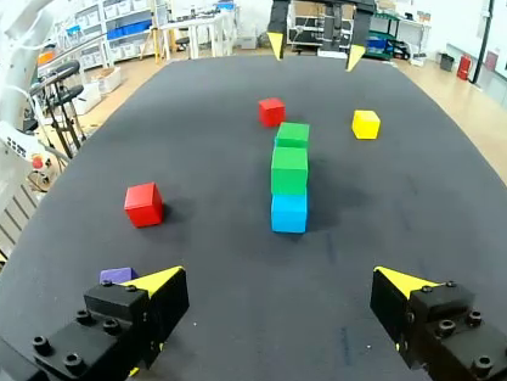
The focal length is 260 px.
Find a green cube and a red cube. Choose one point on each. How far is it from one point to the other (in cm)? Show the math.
Green cube: pixel (289, 160), depth ≈ 21.5 cm
Red cube: pixel (144, 201), depth ≈ 21.2 cm
Difference across the image ≈ 14.0 cm
Depth difference = 21.5 - 21.2 = 0.3 cm
Distance = √(difference across the image² + depth difference²) = √(14.0² + 0.3²) = 14.0 cm
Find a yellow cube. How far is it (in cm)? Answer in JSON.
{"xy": [366, 125], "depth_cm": 34.3}
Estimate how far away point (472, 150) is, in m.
0.35
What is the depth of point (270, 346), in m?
0.15
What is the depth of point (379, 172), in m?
0.30
